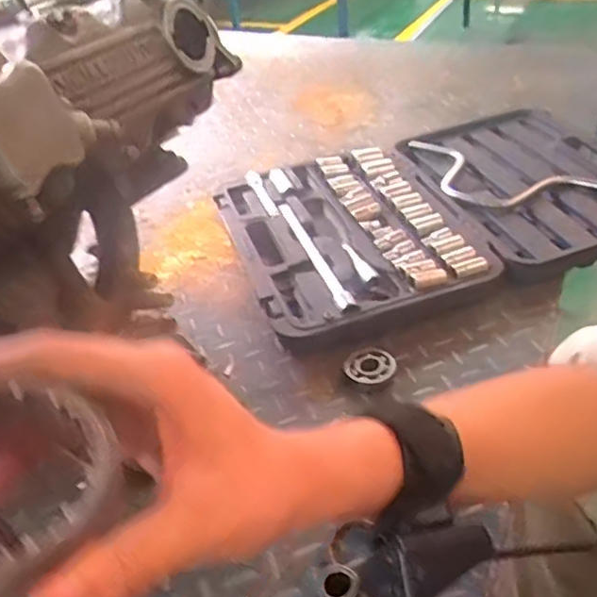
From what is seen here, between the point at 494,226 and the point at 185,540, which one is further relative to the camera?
the point at 494,226

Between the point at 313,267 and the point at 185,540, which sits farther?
the point at 313,267

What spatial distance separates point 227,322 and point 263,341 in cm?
6.3

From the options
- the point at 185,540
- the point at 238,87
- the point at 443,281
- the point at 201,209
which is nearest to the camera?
the point at 185,540

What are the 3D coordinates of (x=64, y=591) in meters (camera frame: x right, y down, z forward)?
(-0.067, 0.084, 0.166)

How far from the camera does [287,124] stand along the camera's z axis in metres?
1.182

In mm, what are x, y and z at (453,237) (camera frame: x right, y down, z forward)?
(189, -74, 715)

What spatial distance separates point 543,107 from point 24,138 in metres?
0.961

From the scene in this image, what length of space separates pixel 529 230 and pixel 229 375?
426 millimetres

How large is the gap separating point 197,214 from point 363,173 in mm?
265

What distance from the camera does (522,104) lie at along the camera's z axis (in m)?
1.102

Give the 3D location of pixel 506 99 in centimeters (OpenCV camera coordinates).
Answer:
(39.8, -37.7, 113.1)

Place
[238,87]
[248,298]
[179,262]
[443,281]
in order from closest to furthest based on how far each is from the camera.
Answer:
1. [443,281]
2. [248,298]
3. [179,262]
4. [238,87]

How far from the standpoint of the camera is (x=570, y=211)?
767 mm

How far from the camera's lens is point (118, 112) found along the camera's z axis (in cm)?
44.1

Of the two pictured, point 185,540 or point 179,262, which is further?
point 179,262

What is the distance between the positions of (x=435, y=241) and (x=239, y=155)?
1.659 ft

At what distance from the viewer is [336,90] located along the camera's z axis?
1.327m

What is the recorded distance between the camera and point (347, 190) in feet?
2.797

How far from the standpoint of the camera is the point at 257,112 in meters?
1.239

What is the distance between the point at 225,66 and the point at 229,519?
1.528 feet

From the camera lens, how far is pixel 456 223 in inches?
29.83

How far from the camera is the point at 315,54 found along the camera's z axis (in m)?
1.489
